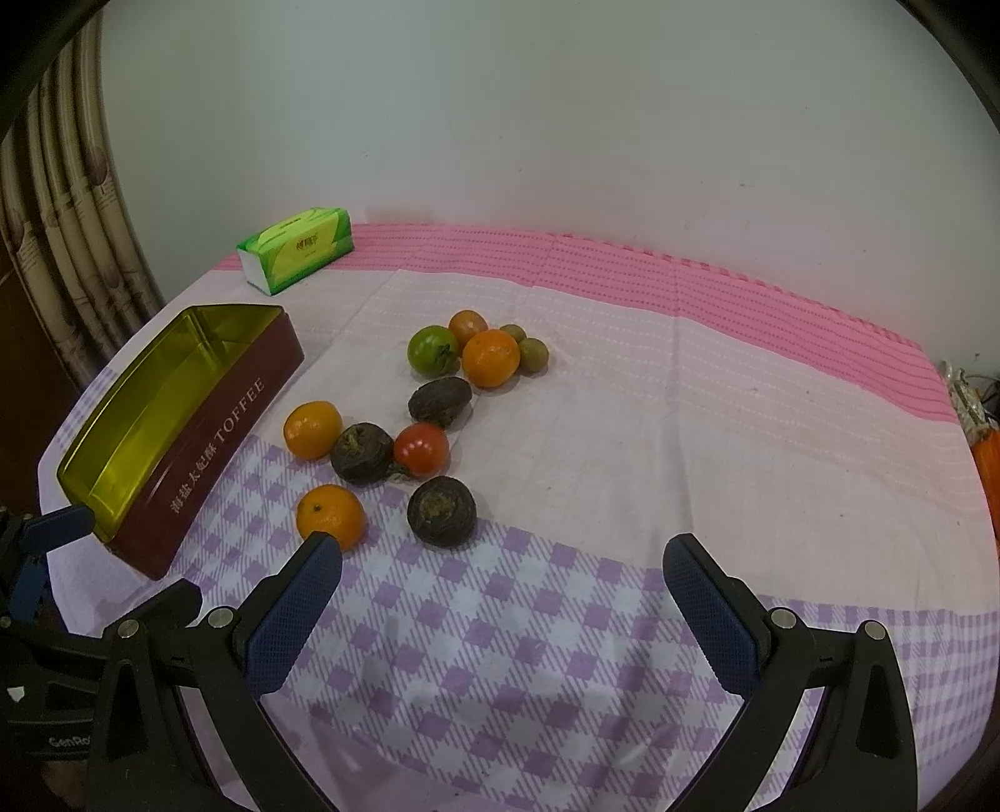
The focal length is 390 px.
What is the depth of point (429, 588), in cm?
17.8
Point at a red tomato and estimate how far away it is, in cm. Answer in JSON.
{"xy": [422, 447], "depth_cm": 20.7}
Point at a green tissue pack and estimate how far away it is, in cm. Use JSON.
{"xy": [297, 257], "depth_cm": 38.3}
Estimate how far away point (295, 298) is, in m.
0.37
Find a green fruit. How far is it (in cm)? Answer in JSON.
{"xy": [433, 350], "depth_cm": 25.5}
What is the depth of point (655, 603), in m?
0.17
